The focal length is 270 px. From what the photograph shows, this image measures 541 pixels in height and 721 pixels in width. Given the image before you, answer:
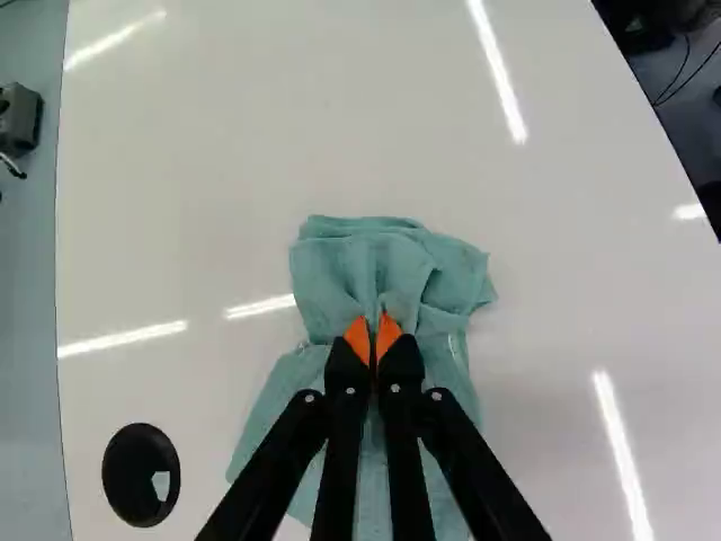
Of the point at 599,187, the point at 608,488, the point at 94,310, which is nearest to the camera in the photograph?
the point at 608,488

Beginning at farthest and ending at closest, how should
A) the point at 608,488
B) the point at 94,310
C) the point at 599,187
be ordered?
the point at 94,310 > the point at 599,187 > the point at 608,488

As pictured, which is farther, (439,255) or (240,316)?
(240,316)

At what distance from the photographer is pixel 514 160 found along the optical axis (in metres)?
0.209

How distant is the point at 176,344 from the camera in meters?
0.230

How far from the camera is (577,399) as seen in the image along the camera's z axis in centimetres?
17.4

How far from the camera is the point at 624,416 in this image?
167 millimetres

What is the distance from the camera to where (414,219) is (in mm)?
215

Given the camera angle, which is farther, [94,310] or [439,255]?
[94,310]

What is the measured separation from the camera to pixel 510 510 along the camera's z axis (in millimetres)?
81

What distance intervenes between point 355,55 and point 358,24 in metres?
0.037

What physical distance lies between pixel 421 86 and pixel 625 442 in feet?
0.996

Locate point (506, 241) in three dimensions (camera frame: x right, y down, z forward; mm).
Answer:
(101, -29, 200)

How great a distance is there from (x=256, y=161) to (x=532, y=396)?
292 millimetres

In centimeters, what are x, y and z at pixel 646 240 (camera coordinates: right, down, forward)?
(19.2, -2.8, 18.4)

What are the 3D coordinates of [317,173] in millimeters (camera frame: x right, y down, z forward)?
(-47, -95, 236)

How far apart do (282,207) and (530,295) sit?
0.210 m

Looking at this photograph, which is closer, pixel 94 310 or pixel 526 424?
pixel 526 424

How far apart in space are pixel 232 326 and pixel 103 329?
5.20 inches

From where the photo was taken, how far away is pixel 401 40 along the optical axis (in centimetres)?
24.4

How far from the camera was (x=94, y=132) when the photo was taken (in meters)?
0.282

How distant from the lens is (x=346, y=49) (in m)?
0.252

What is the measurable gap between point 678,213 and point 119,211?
0.473 meters
